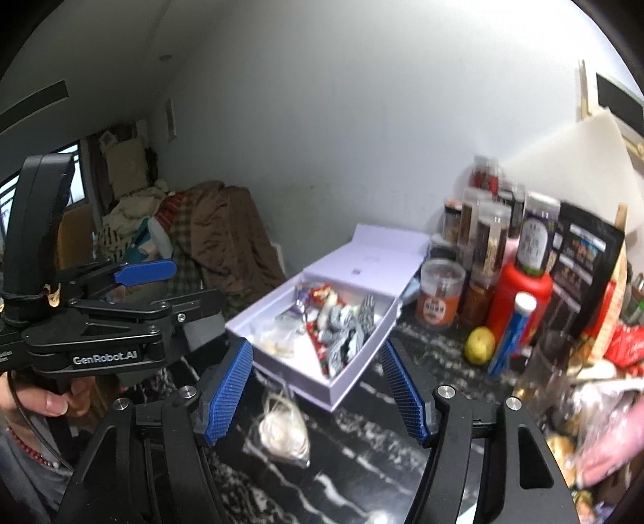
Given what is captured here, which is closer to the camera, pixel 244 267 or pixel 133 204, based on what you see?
pixel 244 267

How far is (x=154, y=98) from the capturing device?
5.464 feet

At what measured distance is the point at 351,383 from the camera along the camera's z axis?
0.344 meters

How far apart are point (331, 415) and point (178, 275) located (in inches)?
28.89

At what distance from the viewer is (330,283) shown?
0.515 meters

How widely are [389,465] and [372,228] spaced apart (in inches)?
22.98

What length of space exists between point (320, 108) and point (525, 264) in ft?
2.287

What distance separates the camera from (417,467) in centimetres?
21.4

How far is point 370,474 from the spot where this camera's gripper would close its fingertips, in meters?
0.225

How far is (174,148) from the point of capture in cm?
163.5

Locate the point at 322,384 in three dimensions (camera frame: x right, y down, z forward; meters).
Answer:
(0.005, 0.137, 0.289)

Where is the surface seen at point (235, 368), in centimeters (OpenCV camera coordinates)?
(-3.4, 3.9, 9.4)

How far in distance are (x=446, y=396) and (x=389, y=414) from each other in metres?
0.272

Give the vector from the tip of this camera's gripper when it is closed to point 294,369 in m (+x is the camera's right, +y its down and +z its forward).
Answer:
(-0.032, 0.090, 0.184)

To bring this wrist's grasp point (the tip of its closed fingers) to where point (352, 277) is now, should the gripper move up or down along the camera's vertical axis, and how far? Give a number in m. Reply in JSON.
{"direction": "up", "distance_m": 0.031}

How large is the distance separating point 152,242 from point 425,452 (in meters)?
1.630

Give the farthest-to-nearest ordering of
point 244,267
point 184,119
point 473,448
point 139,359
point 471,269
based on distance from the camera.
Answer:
point 184,119 > point 244,267 > point 471,269 > point 473,448 > point 139,359

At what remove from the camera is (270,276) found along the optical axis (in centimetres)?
104.2

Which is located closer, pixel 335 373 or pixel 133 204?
pixel 335 373

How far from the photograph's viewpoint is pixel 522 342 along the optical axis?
290 millimetres

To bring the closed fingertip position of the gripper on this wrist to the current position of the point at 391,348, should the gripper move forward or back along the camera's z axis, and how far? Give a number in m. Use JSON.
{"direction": "back", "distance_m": 0.021}

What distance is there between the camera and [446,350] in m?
0.378

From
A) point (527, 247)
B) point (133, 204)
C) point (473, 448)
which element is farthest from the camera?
point (133, 204)

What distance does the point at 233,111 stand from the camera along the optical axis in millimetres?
932

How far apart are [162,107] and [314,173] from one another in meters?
2.045

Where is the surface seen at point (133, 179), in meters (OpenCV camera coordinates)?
(-2.197, -1.135, 2.190)
